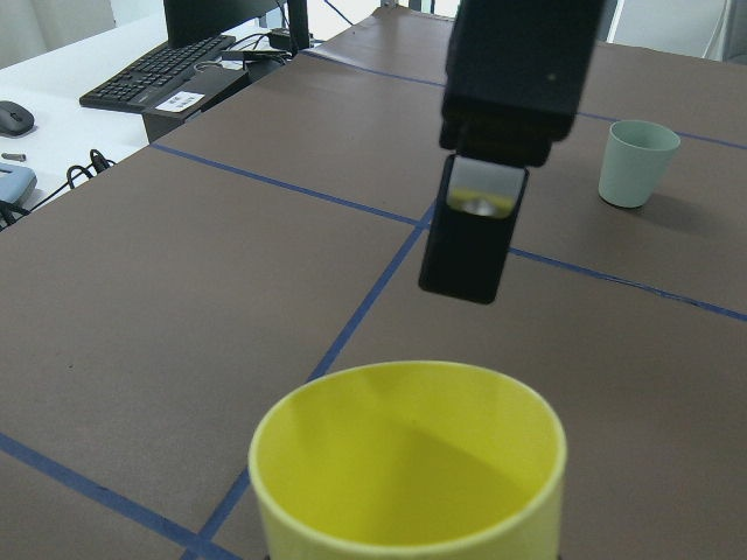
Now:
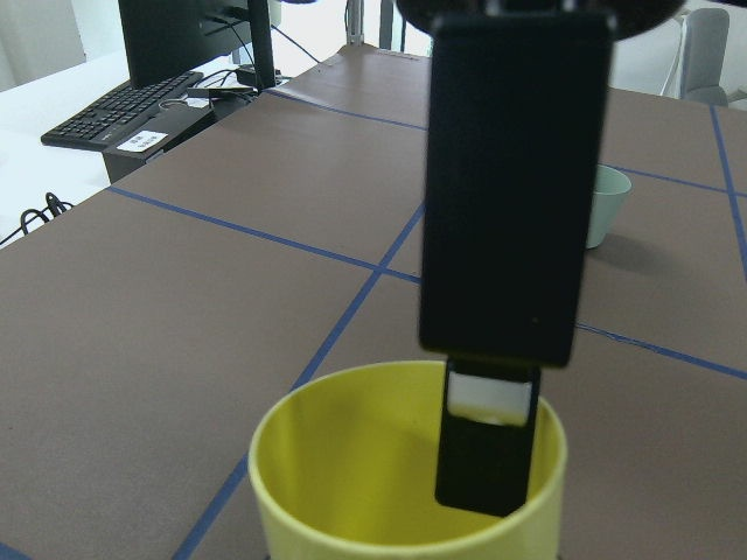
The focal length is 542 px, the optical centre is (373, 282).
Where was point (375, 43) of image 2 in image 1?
[409, 5]
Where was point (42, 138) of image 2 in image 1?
[81, 100]
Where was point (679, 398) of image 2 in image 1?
[728, 352]
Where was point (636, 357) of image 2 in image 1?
[683, 312]
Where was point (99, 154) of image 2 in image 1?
[138, 115]
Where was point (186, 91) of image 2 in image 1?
[220, 54]
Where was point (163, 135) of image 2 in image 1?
[201, 96]
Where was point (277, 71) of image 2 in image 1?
[310, 34]
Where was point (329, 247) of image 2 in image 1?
[370, 203]
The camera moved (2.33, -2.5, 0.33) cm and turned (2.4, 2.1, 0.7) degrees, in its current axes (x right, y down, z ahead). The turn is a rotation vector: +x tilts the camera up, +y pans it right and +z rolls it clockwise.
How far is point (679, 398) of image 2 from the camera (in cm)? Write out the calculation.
Same point in image 1: (728, 352)
Lens distortion: small
Without the rotation = (728, 352) rotated by (-2.4, -2.1, -0.7) degrees = (703, 369)
Disparity in y = 369 − 398 = -29 px
Pixels from centre = 369 − 282 = 87 px
Depth = (focal length × move down − pixels from centre × move ahead) ÷ disparity = (542 × (-2.5) − 87 × 0.33) ÷ (-29) = (-1355 − 28.71) ÷ (-29) = -1383.71 ÷ (-29) = 47.7 cm
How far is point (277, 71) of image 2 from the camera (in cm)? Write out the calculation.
Same point in image 1: (310, 34)
Lens distortion: small
Without the rotation = (310, 34) rotated by (-2.4, -2.1, -0.7) degrees = (288, 61)
Disparity in x = 288 − 277 = 11 px
Pixels from centre = 288 − 373 = -85 px
Depth = (focal length × move right − pixels from centre × move ahead) ÷ disparity = (542 × 2.33 − (-85) × 0.33) ÷ 11 = (1262.86 − (-28.05)) ÷ 11 = 1290.91 ÷ 11 = 117.4 cm
